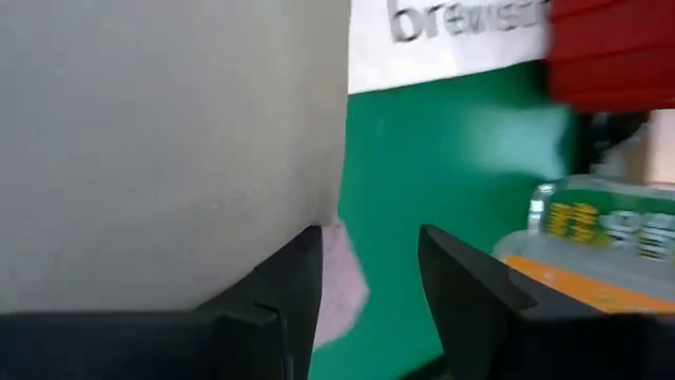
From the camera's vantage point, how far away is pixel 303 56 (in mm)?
175

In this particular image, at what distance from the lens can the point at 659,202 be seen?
23.2 cm

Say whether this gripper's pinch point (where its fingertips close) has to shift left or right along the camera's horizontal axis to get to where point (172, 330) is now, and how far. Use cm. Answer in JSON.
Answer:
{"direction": "left", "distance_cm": 2.7}

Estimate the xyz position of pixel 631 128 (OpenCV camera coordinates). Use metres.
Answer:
(0.279, -0.058, 0.318)

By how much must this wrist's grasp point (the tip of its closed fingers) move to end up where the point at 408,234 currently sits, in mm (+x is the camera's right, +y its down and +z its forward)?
(39, 12, 122)

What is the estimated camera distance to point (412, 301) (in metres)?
0.24

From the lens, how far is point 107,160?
0.459 feet

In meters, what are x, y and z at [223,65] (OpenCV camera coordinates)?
(-0.052, -0.057, 0.156)

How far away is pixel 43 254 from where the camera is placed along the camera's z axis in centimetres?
13.4

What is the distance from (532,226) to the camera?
0.30 m

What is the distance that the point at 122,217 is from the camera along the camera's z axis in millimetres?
146

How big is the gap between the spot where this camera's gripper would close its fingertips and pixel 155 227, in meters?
0.10

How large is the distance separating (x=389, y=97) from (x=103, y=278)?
0.576 feet

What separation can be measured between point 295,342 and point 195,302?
0.11 meters

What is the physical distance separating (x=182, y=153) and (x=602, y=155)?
1.202ft

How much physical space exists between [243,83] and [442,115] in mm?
137

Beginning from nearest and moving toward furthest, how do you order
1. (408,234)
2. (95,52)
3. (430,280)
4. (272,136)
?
(430,280), (95,52), (272,136), (408,234)

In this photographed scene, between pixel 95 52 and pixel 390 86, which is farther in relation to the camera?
pixel 390 86

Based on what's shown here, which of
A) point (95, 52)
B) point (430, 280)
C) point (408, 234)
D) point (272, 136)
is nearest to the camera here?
point (430, 280)

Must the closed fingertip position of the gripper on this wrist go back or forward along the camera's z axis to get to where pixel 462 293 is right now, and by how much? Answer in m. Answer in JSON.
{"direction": "back", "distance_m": 0.032}

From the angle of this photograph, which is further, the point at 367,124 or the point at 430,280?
the point at 367,124

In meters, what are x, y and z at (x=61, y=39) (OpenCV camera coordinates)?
(-0.104, -0.057, 0.128)

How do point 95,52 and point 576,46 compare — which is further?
point 576,46

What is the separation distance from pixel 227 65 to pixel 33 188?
0.300 feet

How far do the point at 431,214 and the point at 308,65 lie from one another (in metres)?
0.13

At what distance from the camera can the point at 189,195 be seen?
0.16 metres

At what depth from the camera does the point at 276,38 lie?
6.58 inches
